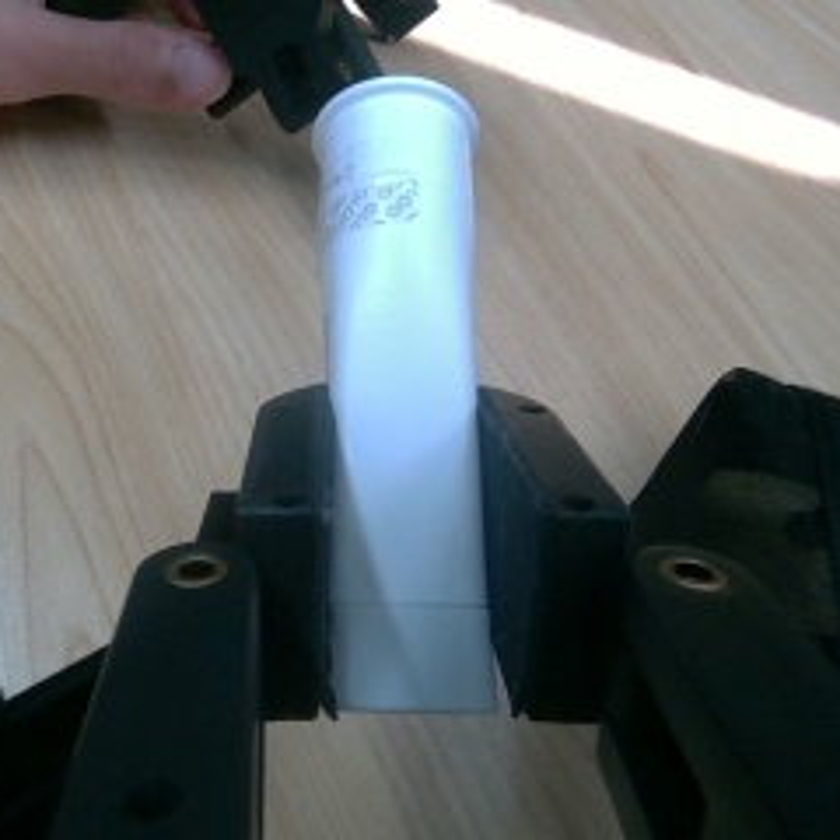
The estimated width of the white tube is 1.9 cm.
